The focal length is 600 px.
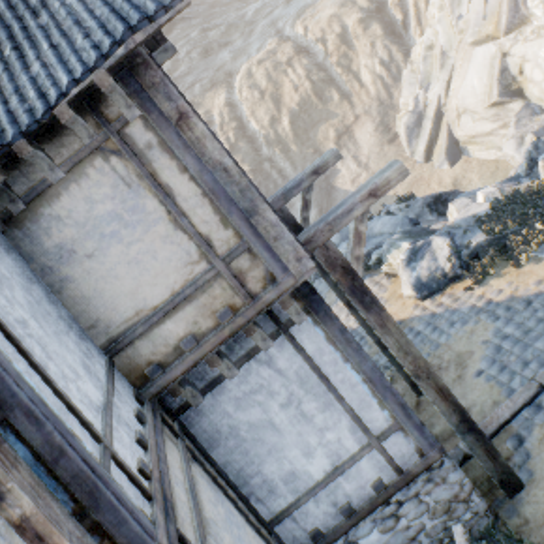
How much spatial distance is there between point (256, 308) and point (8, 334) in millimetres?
2840

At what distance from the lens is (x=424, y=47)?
150 feet

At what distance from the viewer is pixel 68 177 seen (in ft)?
19.3

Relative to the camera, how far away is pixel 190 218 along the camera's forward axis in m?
6.21

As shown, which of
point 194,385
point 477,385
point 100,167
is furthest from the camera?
point 477,385

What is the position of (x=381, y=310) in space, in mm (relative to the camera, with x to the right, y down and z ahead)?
(1230, 371, 7502)

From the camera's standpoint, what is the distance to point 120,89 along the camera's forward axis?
555cm

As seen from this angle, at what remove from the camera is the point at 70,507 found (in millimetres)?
4123

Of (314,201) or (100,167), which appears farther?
(314,201)

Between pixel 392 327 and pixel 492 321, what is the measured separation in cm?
430

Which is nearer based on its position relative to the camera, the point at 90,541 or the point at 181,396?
the point at 90,541

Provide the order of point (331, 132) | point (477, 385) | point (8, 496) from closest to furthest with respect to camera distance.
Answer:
point (8, 496) < point (477, 385) < point (331, 132)

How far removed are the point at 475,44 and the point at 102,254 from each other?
3867 cm

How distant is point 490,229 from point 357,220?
6.43 meters

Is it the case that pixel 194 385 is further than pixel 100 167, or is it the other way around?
pixel 194 385

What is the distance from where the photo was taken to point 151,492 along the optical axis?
486cm

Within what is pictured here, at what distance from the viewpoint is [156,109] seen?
19.1 ft

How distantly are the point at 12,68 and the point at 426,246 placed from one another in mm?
9892

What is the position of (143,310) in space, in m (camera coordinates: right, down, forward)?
(-1.38, 0.37, 6.38)

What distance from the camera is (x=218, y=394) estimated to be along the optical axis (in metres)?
7.41

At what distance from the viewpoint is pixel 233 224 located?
628 centimetres

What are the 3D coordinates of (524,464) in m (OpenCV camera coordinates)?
(3.07, 2.28, 8.68)

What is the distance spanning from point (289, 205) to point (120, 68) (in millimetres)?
42750
